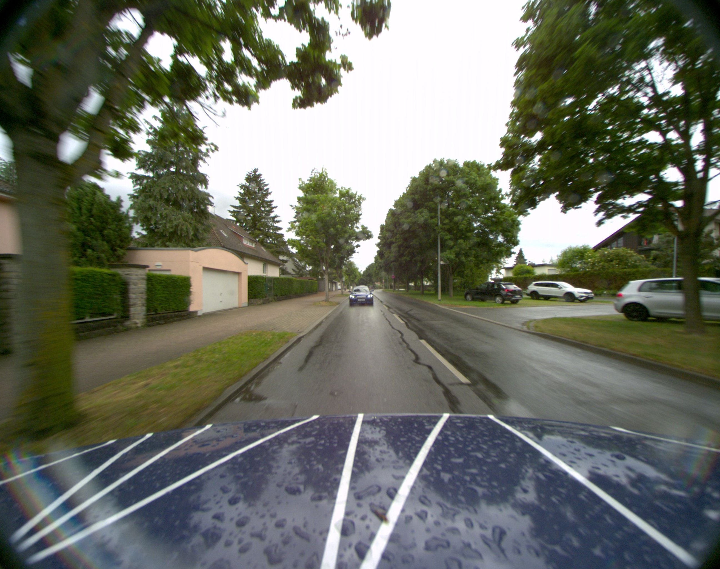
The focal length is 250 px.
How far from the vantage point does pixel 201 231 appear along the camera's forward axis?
18312 millimetres

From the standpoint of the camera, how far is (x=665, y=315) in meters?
7.98

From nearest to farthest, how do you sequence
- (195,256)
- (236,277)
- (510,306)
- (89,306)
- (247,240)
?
1. (89,306)
2. (195,256)
3. (510,306)
4. (236,277)
5. (247,240)

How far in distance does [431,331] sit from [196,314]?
1012 cm

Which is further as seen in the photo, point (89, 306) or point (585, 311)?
point (585, 311)

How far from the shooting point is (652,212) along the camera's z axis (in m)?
6.75

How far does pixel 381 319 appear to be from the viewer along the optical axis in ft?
38.3

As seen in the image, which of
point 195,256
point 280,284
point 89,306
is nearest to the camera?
point 89,306

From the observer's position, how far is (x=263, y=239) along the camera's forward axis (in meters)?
42.2

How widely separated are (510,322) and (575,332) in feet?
7.76

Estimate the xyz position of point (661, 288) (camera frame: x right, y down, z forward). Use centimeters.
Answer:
(1078, 5, 907)

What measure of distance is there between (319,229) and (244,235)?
47.2 ft

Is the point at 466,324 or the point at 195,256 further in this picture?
the point at 195,256

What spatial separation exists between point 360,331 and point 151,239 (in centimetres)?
1699

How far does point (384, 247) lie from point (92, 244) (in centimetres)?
2670

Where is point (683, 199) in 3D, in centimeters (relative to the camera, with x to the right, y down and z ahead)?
(774, -210, 607)

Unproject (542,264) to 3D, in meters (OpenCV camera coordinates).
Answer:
(38.23, -4.86, 53.26)

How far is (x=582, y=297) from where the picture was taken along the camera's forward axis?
19.4 metres

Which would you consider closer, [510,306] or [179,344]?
[179,344]

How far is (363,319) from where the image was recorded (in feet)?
37.7

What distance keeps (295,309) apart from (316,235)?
6.03 meters

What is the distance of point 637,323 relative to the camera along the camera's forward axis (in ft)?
28.0

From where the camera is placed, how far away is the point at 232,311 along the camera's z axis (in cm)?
1506
